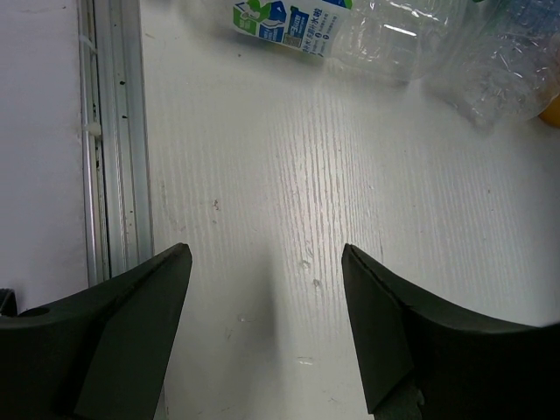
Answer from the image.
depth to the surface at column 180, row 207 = 22.9 cm
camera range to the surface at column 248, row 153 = 23.8 cm
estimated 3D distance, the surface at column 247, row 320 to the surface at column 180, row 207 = 8.7 cm
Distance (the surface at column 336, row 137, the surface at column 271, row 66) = 7.0 cm
